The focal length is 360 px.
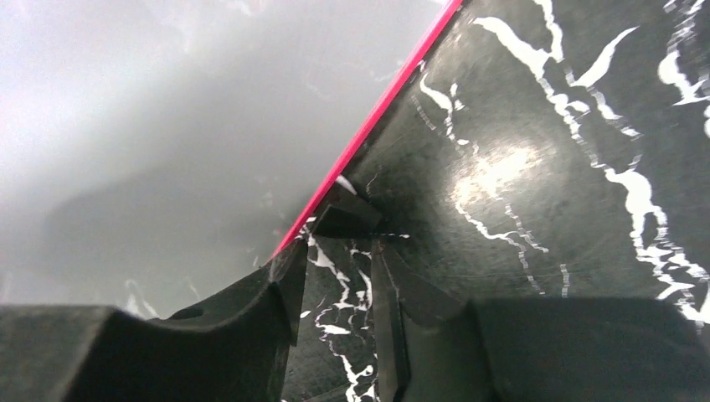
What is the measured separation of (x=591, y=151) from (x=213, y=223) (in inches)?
6.47

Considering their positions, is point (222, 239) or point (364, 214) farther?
point (222, 239)

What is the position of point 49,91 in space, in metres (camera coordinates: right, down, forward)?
(-0.142, -0.052, 0.166)

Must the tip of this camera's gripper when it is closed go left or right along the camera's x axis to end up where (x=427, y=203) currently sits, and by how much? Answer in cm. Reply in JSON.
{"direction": "right", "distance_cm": 3.8}

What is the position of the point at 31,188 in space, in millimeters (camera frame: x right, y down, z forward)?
(-169, -9, 187)

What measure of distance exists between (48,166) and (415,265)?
0.188m

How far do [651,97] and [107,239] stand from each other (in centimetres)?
25.0

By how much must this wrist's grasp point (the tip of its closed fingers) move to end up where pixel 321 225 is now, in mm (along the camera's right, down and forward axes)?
(-7, -8, 11)

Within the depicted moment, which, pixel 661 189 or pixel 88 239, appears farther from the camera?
pixel 88 239

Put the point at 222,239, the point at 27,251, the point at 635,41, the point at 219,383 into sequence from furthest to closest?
the point at 27,251
the point at 222,239
the point at 635,41
the point at 219,383

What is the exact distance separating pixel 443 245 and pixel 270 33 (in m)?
0.111

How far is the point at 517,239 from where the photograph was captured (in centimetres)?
14.8

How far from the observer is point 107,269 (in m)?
0.194

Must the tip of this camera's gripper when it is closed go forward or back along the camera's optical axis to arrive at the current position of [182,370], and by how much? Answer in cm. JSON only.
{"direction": "back", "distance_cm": 9.6}

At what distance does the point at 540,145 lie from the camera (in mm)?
137

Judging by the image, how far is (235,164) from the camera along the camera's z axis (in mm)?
164

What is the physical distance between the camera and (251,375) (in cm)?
7.8

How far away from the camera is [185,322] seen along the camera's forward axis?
65 millimetres

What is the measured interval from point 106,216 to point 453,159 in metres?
0.174

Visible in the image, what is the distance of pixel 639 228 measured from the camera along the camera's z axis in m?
0.140

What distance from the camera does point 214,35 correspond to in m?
0.147

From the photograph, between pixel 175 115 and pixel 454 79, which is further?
pixel 175 115

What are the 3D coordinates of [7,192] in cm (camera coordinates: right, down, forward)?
(-18.4, -0.7, 19.0)

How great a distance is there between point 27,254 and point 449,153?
23.3cm

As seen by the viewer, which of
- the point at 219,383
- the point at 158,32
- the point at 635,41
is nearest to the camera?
the point at 219,383

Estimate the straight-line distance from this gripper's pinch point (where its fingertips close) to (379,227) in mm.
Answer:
21

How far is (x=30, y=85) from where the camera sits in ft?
0.547
